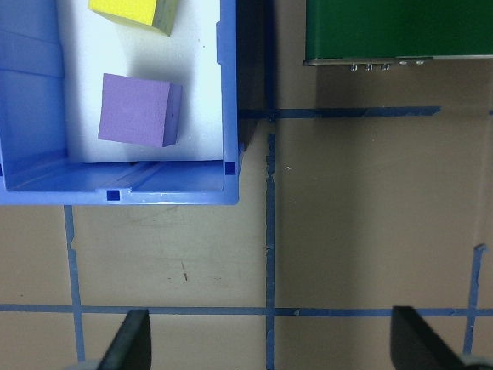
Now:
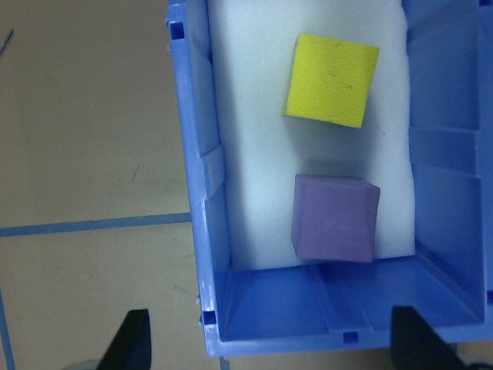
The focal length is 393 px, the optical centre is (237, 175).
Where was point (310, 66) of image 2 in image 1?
out of view
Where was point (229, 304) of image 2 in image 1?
[43, 176]
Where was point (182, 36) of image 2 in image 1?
out of view
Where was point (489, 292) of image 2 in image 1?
[227, 164]
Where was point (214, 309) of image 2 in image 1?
[1, 163]
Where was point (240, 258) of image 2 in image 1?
[75, 150]
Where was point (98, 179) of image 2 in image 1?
out of view
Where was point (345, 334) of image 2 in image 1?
[109, 192]
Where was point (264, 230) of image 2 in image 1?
[97, 126]
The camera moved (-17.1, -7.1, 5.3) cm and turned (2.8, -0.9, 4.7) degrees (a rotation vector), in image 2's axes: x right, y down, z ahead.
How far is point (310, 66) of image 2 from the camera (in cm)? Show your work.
Same point in image 1: out of view, so can't triangulate
Depth ≈ 29.1 cm
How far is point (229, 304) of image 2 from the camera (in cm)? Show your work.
Same point in image 1: (43, 176)
Lens distortion: small
Corrected for the turn = (43, 176) rotated by (-2.8, 0.9, -4.7) degrees = (52, 211)
Shift in x = 52 - 229 = -177 px
Pixels from centre = 52 - 237 = -185 px
Depth = (focal length * move right - pixels from centre * move ahead) / shift = (393 * (-17.1) - (-185) * 5.3) / (-177) = (-6720.3 - (-980.5)) / (-177) = -5739.8 / (-177) = 32.4 cm
